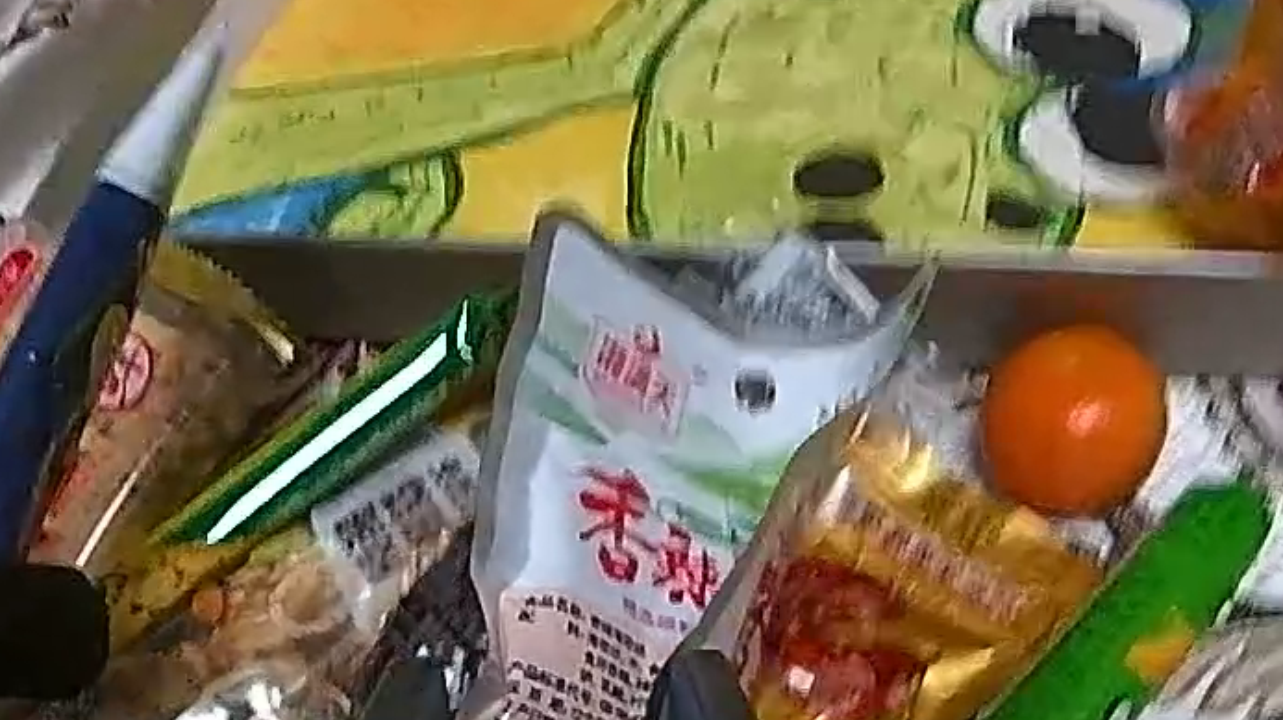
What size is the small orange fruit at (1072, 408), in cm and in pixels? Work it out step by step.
Real span ≈ 3.4 cm
Opposite edges: (1072, 324), (1072, 521)
Span in the image = 521 - 324 = 197 px
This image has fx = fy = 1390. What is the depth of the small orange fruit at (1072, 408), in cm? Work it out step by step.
Distance = focal length × real span / span in the image = 1390 × 3.4 / 197 = 24.0 cm
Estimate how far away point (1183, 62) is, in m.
0.303
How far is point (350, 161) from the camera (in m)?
0.355
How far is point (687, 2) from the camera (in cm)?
36.4
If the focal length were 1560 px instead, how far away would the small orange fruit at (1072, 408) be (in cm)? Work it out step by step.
Distance = focal length × real span / span in the image = 1560 × 3.4 / 197 = 26.9 cm
